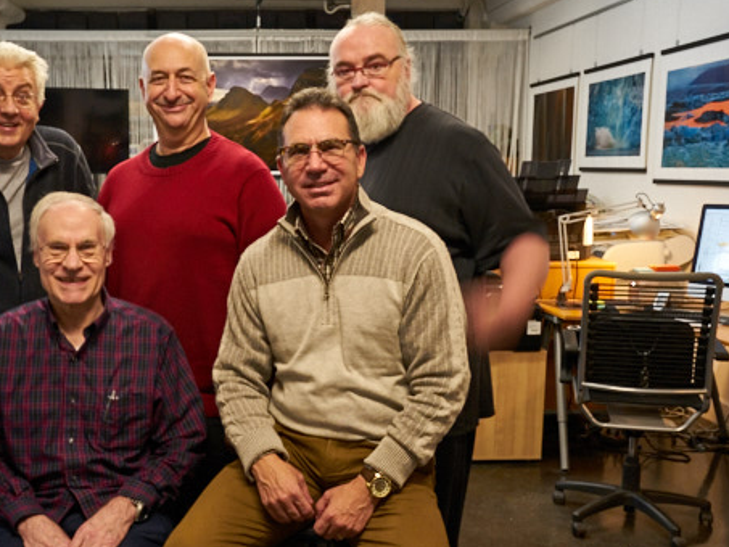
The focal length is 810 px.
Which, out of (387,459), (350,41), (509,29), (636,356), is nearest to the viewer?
(387,459)

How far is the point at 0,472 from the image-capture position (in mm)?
1776

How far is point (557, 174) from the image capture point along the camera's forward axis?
637 centimetres

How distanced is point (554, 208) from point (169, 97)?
3.58 metres

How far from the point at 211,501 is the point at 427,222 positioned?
0.86 meters

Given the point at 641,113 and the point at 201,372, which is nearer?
the point at 201,372

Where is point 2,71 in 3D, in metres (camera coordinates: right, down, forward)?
(-0.98, -0.55, 2.10)

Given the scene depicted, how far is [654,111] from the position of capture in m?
5.73

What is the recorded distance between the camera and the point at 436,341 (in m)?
1.85

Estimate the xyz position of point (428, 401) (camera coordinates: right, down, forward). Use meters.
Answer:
(0.14, 0.29, 1.84)

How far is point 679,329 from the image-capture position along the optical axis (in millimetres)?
3374

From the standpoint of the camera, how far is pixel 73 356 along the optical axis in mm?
1827

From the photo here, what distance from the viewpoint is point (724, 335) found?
363cm

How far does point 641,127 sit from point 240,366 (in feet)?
15.3

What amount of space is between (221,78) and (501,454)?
516cm

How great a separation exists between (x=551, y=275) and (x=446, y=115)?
238 cm

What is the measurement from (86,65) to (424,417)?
7.33 m

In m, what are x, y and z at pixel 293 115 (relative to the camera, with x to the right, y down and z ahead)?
(-0.17, -0.36, 1.87)

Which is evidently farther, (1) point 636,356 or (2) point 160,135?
(1) point 636,356

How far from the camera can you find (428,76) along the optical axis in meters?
8.52

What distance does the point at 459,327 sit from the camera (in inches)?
73.7

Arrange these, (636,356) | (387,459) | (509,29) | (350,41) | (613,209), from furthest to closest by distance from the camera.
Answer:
(509,29) → (613,209) → (636,356) → (350,41) → (387,459)

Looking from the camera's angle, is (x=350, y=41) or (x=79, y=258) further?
(x=350, y=41)
